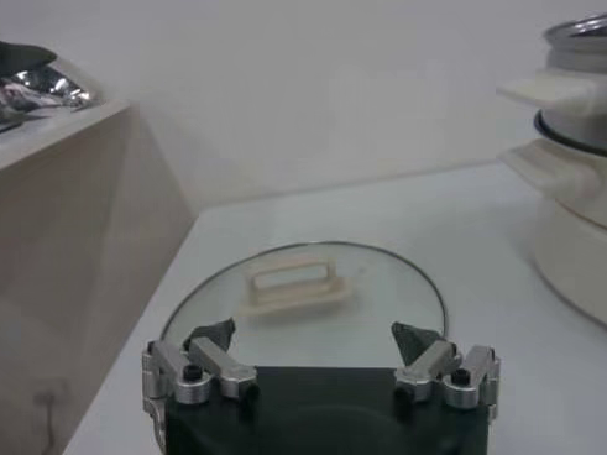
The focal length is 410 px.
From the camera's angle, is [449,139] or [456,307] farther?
[449,139]

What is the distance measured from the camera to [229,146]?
0.67 meters

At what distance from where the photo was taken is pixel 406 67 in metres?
0.61

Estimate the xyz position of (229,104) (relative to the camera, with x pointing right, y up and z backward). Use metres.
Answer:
(-0.117, 0.194, -0.641)

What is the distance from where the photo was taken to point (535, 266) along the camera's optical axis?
16.38 inches

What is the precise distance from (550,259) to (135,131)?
0.61m

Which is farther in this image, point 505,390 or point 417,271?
point 417,271

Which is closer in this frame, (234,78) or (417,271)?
(417,271)

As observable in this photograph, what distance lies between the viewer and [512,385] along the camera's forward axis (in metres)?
0.30

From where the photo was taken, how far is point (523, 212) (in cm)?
51.3

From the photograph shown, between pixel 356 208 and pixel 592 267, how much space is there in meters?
0.33

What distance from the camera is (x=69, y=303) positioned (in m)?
0.82

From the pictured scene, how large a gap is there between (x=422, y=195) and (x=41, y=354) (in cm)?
87.7

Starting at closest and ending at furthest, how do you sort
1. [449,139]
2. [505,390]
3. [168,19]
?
1. [505,390]
2. [168,19]
3. [449,139]

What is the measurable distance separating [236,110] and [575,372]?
547mm

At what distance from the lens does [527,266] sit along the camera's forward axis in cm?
41.9

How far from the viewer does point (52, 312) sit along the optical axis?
2.744 ft

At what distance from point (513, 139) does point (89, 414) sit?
67.9cm

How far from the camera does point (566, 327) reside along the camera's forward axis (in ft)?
1.12

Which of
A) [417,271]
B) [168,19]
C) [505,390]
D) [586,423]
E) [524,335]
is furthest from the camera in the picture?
[168,19]

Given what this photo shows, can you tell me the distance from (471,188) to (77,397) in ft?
3.20

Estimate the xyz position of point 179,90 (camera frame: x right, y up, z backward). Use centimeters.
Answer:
(-19.4, 21.4, -63.4)

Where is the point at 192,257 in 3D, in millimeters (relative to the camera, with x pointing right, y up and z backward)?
(-154, -42, -560)
